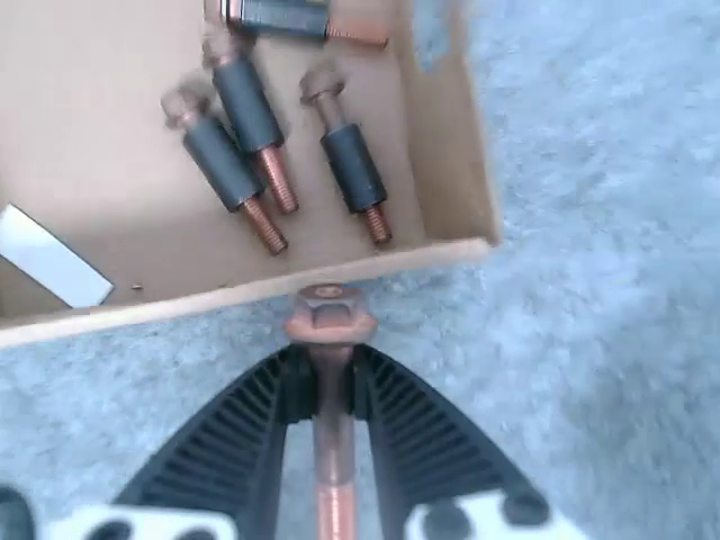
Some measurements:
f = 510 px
The distance between the camera and the surface at 482,79 comes out to 23.3 cm.
Measured from the camera, the surface at 119,383 is 21.6 cm away.
The image puts the surface at 208,212 at a depth of 21.7 cm.
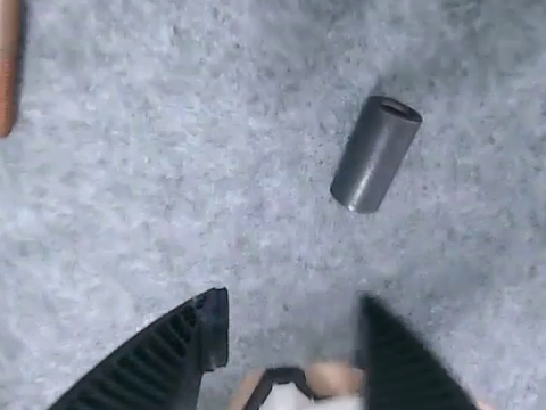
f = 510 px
The distance between the camera and the surface at 303,23 comes out to 15.6 cm.
Measured from the camera, the surface at 524,324 is 21.9 cm away.
The image puts the surface at 23,54 at a depth of 15.7 cm.
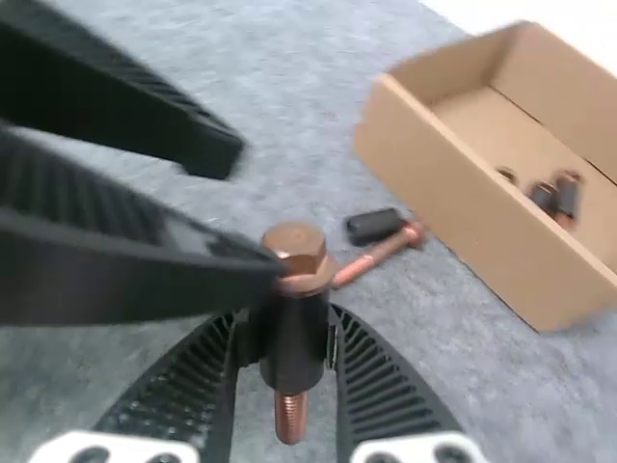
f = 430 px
The distance between the camera and the surface at 349,151 comes out to 32.7 cm.
Measured from the camera, the surface at 214,128 is 10.3 cm away.
The image puts the surface at 211,250 at a depth of 8.1 cm.
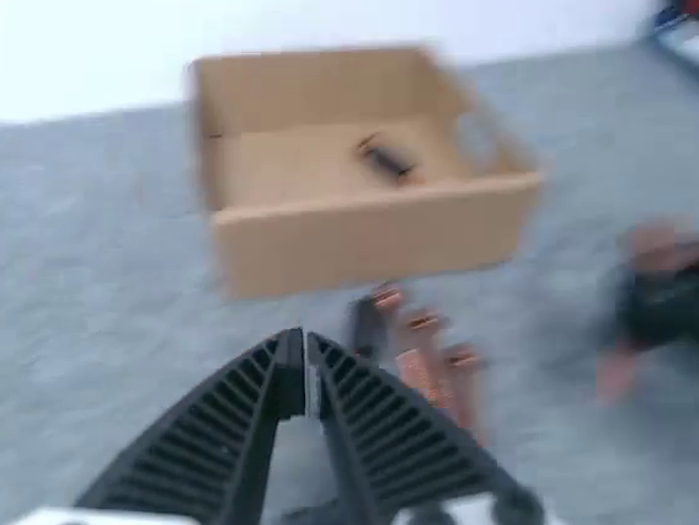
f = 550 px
The distance between the camera and the surface at 298,154 comes out to 43.0 cm.
Measured from the camera, the surface at 41,14 is 40.3 cm away.
The image puts the surface at 37,265 at a depth of 33.5 cm.
